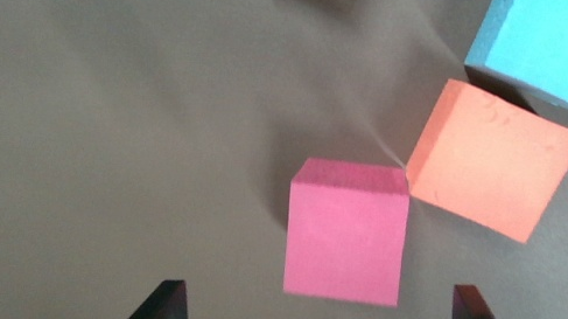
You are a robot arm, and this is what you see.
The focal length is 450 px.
**Question:** Numbering the items starting from the image's right edge, which gets number 1, the deep pink block @ <349, 229> or the orange block @ <492, 157>?
**Answer:** The orange block

**Question:** Would pulling the deep pink block @ <349, 229> toward the orange block @ <492, 157> mean dragging it to the left in the image?
**Answer:** No

**Question:** Zoomed in at the top of this image and scrolling down, which of the deep pink block @ <349, 229> or the orange block @ <492, 157> comes into view first?
**Answer:** The orange block

